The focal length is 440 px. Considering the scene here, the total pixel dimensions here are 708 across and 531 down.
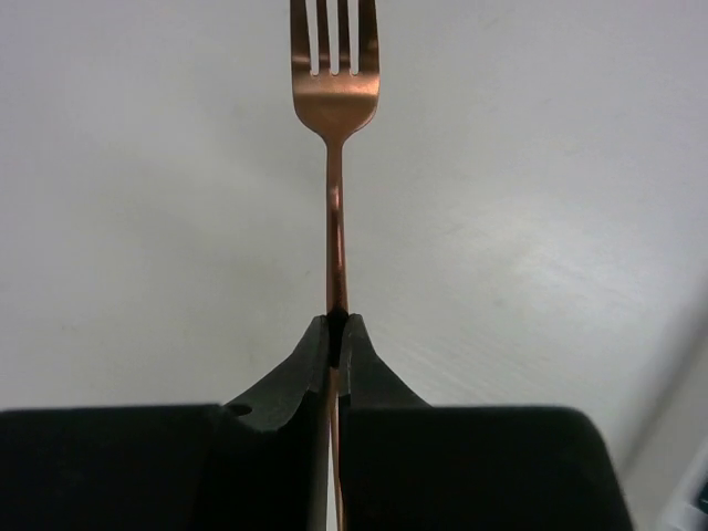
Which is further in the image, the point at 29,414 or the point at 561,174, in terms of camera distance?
the point at 561,174

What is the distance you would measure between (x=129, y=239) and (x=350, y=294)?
147 millimetres

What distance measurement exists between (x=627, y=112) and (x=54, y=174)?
0.36 m

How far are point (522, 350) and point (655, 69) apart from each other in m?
0.18

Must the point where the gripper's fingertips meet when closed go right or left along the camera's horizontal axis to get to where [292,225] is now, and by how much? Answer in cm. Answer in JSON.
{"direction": "left", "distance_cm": 3.4}

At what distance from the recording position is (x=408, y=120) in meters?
0.26

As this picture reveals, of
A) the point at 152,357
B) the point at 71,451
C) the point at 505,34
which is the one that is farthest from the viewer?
the point at 152,357

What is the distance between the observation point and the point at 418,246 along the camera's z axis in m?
0.27

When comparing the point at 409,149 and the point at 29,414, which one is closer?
the point at 29,414

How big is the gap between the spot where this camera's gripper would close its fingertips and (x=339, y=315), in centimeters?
0.8

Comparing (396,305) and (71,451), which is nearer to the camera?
(71,451)

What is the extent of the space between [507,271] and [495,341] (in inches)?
1.69

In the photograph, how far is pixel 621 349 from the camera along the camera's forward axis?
0.849 ft

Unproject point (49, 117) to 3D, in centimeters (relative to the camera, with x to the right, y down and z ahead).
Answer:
(-20.0, -9.8, 28.1)

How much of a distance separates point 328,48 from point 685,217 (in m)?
0.23

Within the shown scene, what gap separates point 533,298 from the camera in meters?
0.26

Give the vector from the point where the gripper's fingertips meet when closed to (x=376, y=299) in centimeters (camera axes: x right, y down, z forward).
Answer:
(1.8, 0.0, 12.1)

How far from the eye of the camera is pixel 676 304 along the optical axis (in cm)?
25.4

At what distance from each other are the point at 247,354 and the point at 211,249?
7.1 cm

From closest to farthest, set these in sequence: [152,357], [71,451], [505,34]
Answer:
1. [71,451]
2. [505,34]
3. [152,357]

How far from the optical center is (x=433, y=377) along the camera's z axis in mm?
270

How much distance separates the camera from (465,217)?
262 millimetres

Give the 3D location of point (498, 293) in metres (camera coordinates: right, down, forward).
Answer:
(0.086, 0.015, 0.263)

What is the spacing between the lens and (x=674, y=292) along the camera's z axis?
0.833ft

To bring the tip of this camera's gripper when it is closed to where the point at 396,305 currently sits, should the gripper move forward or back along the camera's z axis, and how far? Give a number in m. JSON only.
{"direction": "forward", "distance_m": 0.120}

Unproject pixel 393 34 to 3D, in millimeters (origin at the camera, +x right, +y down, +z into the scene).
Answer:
(22, -139, 259)

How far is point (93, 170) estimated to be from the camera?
0.28 metres
